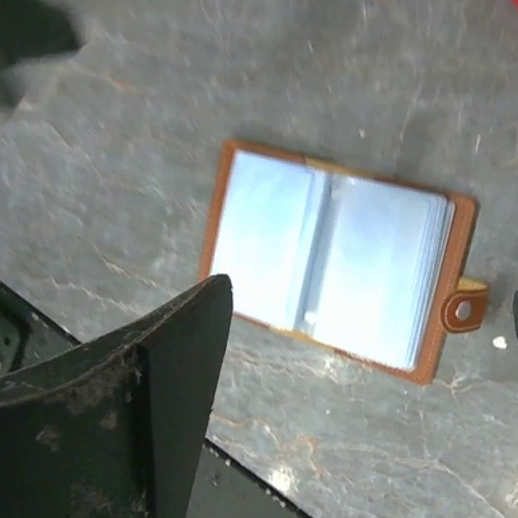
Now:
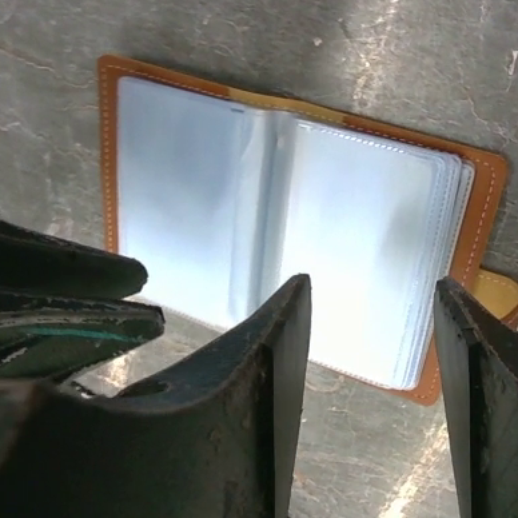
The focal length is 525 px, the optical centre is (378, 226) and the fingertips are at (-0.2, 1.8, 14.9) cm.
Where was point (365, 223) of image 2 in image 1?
[385, 245]
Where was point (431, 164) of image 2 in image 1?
[428, 203]
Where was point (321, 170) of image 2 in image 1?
[358, 210]
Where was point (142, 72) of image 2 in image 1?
[251, 149]
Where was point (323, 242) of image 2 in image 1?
[356, 260]
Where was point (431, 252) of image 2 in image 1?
[427, 264]
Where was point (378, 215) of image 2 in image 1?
[393, 239]
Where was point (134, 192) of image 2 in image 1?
[230, 231]
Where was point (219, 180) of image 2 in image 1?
[290, 220]
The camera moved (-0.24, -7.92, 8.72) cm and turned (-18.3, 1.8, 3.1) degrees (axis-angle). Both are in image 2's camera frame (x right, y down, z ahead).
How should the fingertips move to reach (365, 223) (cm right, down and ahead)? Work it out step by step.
In image 1: (385, 245)
Lens distortion: small
Corrected for the turn = (385, 245) rotated by (18.3, -1.8, -3.1) degrees = (365, 73)
Parallax in y = 73 - 223 = -150 px
Pixels from centre = 73 - 226 = -153 px
Depth = (focal length * move down - pixels from centre * move ahead) / parallax = (525 * (-7.92) - (-153) * 8.72) / (-150) = (-4158 - (-1334.16)) / (-150) = -2823.84 / (-150) = 18.8 cm
Right of the camera = (x - centre x) * depth / focal length = (365 - 378) * 18.8 / 525 = -0.5 cm
Down from the camera = (y - centre y) * depth / focal length = (223 - 226) * 18.8 / 525 = -0.1 cm
Offset = (right, down, depth) - fingertips = (-0.5, -0.1, 18.8) - (-0.2, 1.8, 14.9) = (-0.3, -1.9, 3.9) cm
Would closing now pinch that exact spot? no
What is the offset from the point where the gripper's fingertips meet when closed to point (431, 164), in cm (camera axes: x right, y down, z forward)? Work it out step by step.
In image 1: (428, 203)
Lens distortion: small
Corrected for the turn = (428, 203) rotated by (18.3, -1.8, -3.1) degrees = (408, 24)
Parallax in y = 24 - 164 = -140 px
Pixels from centre = 24 - 226 = -202 px
Depth = (focal length * move down - pixels from centre * move ahead) / parallax = (525 * (-7.92) - (-202) * 8.72) / (-140) = (-4158 - (-1761.44)) / (-140) = -2396.56 / (-140) = 17.1 cm
Right of the camera = (x - centre x) * depth / focal length = (431 - 378) * 17.1 / 525 = 1.7 cm
Down from the camera = (y - centre y) * depth / focal length = (164 - 226) * 17.1 / 525 = -2.0 cm
Offset = (right, down, depth) - fingertips = (1.7, -2.0, 17.1) - (-0.2, 1.8, 14.9) = (1.9, -3.8, 2.2) cm
Would closing now pinch that exact spot? no
